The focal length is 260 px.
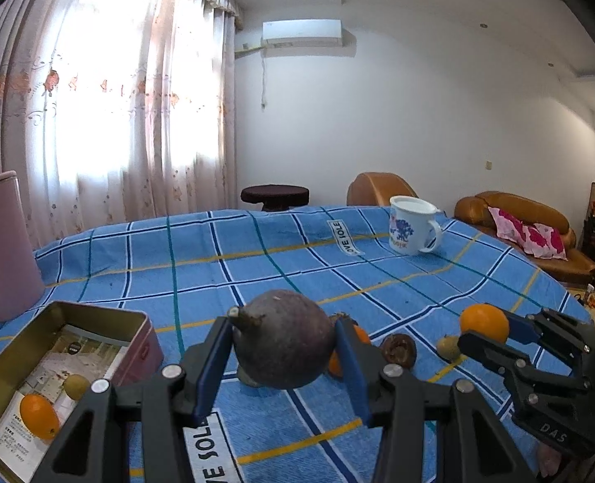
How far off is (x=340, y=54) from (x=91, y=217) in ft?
8.43

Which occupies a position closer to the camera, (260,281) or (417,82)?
(260,281)

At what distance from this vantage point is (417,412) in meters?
0.05

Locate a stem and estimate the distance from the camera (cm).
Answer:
[247, 319], 9.5 cm

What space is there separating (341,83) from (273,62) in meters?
0.73

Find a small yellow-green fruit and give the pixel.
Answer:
[75,386]

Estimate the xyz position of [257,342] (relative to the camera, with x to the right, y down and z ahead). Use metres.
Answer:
(-0.016, 0.041, 0.097)

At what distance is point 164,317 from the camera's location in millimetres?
250

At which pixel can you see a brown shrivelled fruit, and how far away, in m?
[397,350], 0.191 m

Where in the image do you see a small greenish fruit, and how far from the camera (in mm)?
(449,346), 198 mm

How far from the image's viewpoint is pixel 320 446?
0.13 metres

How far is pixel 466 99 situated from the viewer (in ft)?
6.61

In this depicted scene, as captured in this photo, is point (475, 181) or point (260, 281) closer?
point (260, 281)

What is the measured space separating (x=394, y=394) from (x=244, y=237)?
0.39m

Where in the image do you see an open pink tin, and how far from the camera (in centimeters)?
(133, 348), 14.8 centimeters

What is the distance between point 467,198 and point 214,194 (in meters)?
2.56

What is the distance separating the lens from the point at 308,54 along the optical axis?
2.09 meters

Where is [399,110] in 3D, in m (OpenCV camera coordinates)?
(1.046, -1.343, 2.187)

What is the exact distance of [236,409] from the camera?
15.4 cm

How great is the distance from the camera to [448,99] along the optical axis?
205.6 cm

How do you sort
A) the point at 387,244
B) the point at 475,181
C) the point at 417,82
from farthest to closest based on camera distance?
the point at 475,181
the point at 417,82
the point at 387,244

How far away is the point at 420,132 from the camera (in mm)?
2233

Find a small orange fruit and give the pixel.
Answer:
(39, 416)
